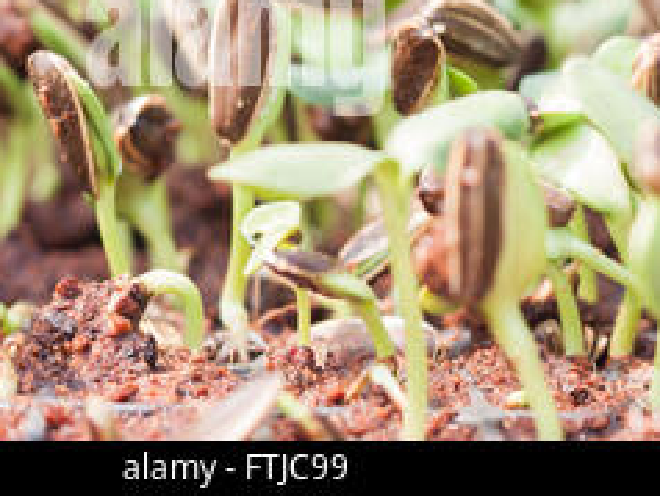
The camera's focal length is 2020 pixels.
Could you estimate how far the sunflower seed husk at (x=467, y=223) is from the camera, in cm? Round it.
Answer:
14 cm
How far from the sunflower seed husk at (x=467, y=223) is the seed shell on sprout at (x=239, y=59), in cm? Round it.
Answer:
4 cm
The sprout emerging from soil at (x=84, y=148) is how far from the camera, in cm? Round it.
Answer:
18 cm
